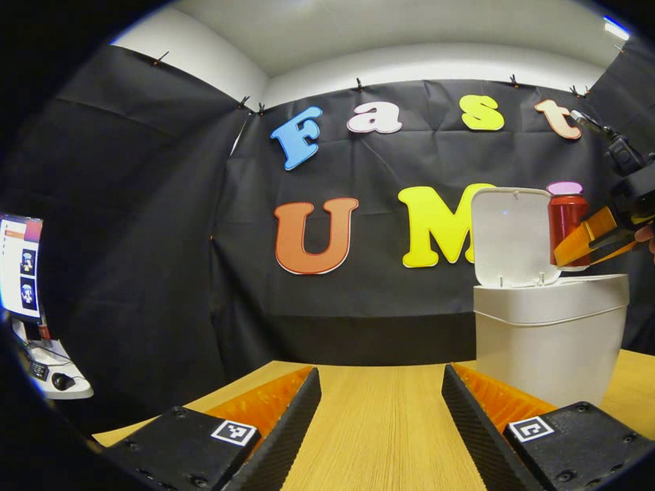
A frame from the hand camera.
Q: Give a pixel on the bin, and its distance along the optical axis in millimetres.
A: (549, 338), 169 mm
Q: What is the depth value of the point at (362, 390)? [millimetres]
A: 510 mm
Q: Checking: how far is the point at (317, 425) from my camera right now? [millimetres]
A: 357 mm
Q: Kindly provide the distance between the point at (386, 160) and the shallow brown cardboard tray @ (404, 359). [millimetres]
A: Not in the image
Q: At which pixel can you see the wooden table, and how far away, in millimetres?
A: (386, 442), 282 mm
